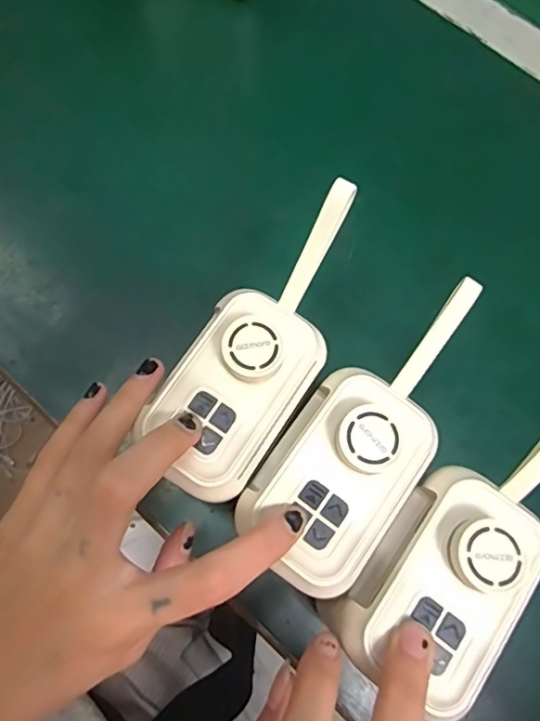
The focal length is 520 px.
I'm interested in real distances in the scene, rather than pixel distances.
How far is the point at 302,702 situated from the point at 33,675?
92 millimetres

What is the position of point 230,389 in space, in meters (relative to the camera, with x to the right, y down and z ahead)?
(-0.016, 0.012, 0.212)

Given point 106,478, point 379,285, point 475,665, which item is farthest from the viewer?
point 379,285

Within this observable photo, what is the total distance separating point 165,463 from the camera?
18.2 cm

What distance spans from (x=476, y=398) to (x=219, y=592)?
201mm

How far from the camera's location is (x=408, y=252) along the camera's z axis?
1.118 ft

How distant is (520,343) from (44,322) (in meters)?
0.285

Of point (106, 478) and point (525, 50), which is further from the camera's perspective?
point (525, 50)

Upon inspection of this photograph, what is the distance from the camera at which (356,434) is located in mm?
200

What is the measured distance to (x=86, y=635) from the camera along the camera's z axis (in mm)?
177

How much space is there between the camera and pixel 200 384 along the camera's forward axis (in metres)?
0.213

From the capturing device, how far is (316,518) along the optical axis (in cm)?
20.2

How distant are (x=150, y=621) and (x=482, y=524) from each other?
0.122 metres

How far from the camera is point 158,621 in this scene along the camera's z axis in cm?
17.6

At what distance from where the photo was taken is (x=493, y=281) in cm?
33.2

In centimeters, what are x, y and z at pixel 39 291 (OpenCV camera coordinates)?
(-14.1, -4.2, 31.3)

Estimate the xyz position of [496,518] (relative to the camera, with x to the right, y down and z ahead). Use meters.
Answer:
(0.082, 0.057, 0.193)

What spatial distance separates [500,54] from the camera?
1.252ft

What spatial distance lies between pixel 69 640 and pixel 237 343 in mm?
119

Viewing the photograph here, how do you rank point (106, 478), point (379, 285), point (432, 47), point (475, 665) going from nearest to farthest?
point (106, 478) < point (475, 665) < point (379, 285) < point (432, 47)

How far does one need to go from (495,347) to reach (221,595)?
0.740ft

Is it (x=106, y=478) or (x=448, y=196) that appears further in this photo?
(x=448, y=196)

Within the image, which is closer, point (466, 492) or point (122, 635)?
point (122, 635)
